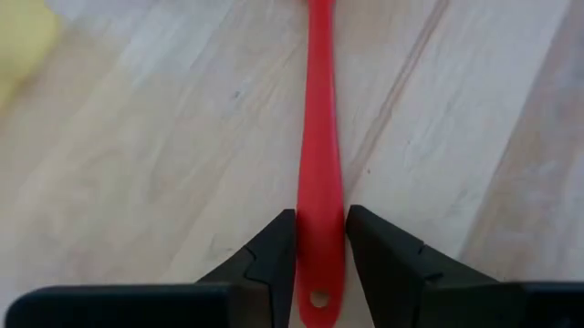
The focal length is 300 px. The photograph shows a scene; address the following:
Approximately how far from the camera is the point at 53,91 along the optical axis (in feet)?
0.442

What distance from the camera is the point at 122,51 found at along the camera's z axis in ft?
0.428

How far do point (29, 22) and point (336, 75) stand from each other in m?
0.140

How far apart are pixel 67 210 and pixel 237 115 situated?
0.082 meters

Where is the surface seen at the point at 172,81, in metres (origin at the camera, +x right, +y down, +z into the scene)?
(-0.050, -0.035, 0.121)

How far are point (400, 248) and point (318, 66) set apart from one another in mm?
70

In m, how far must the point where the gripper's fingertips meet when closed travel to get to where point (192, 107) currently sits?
0.066

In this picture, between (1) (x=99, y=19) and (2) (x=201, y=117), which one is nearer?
(2) (x=201, y=117)

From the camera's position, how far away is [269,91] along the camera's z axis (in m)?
0.110

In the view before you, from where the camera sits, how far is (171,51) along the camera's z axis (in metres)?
0.124

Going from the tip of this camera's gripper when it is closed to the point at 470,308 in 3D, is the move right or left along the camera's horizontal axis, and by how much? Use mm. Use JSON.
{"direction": "right", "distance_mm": 17}

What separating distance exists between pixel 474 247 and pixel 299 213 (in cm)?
5.4

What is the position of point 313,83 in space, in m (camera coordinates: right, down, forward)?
(0.007, -0.031, 0.108)

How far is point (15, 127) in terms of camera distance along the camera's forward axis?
13.5 cm

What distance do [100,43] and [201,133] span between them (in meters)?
0.072

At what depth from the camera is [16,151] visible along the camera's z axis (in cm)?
13.1

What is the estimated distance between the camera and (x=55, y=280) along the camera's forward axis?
115 millimetres

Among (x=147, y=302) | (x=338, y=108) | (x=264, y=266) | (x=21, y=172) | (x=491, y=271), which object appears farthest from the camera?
(x=21, y=172)

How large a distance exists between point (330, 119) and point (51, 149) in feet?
0.399

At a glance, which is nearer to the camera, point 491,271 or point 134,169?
point 491,271

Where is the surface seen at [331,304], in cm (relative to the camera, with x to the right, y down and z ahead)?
(1.2, 4.4, 9.5)

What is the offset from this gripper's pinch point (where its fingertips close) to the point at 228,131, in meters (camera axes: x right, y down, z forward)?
(-0.035, -0.032, 0.000)

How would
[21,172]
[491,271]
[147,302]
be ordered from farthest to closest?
[21,172] → [491,271] → [147,302]

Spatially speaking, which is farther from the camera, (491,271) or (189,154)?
(189,154)

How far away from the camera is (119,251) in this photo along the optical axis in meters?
0.112

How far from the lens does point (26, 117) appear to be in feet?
0.442

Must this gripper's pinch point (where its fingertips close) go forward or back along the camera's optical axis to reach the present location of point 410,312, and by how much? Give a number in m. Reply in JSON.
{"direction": "back", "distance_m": 0.045}
